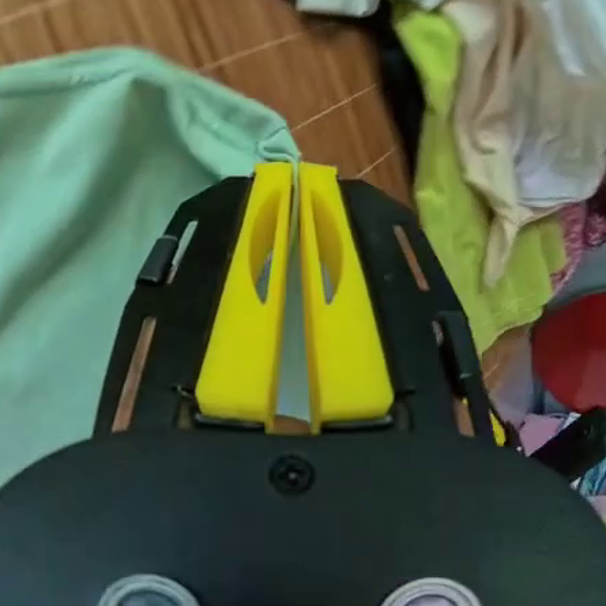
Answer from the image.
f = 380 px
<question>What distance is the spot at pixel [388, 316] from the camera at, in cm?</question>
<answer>Looks like 8.2 cm.</answer>
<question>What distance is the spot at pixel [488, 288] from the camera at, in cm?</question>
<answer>Looks like 36.1 cm.</answer>
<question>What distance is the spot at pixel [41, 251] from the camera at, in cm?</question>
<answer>Looks like 13.2 cm.</answer>
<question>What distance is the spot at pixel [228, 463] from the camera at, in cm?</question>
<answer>Looks like 5.7 cm.</answer>
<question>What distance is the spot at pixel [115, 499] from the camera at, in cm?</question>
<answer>Looks like 5.2 cm.</answer>
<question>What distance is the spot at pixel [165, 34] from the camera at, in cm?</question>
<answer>Looks like 14.0 cm.</answer>
